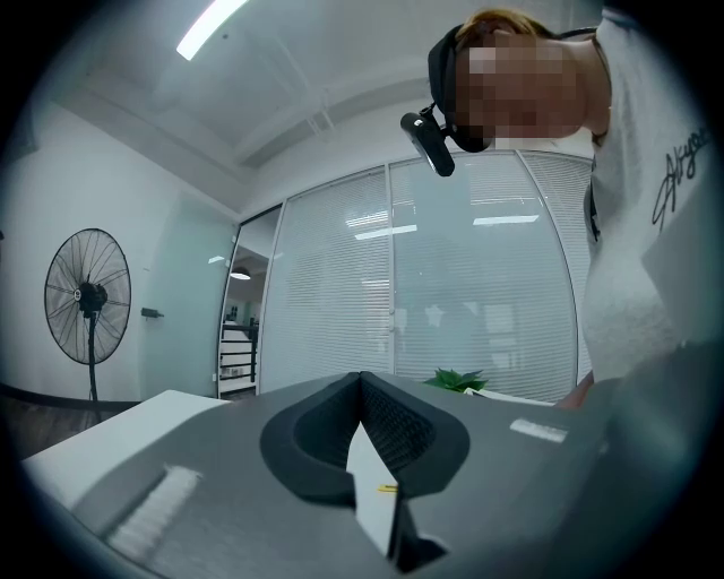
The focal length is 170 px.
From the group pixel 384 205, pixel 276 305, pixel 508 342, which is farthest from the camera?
pixel 276 305

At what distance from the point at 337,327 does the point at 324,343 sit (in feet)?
0.480

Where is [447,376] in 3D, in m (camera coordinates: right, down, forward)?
(0.252, 0.264, 0.448)

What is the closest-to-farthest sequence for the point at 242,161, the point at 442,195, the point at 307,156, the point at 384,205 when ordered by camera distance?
the point at 442,195
the point at 384,205
the point at 307,156
the point at 242,161

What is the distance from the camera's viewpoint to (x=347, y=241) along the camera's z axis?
1.212 metres

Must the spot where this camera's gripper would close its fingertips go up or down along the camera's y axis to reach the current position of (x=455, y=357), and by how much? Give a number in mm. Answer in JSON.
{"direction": "down", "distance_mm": 315}

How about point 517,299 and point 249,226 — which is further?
point 249,226

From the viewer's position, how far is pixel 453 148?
41.43 inches

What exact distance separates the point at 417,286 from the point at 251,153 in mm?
2831

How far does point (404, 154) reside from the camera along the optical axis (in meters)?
1.211

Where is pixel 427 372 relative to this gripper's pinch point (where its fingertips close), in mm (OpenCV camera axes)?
(337, 403, 725)

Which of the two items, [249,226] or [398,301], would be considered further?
[249,226]

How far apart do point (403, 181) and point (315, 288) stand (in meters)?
1.052

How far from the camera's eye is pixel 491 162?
940 mm

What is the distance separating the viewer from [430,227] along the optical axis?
3.310 feet

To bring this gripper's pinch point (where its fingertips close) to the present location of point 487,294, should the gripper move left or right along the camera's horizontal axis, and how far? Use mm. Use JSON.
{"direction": "right", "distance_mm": 663}

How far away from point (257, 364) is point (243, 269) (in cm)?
148.4

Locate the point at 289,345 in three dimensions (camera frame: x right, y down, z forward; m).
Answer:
(-0.554, 0.431, 1.188)

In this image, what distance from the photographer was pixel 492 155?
0.947m

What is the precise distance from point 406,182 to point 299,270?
3.543ft

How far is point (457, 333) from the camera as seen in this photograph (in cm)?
82.6

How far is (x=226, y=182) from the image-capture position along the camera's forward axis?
1.775 metres

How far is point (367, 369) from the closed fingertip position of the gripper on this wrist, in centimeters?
93.3

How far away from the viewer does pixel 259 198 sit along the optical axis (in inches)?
73.52

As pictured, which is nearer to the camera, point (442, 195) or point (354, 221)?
point (442, 195)

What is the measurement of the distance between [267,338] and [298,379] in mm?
444

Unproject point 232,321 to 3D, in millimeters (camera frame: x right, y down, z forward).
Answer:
(-1778, 460, 1981)
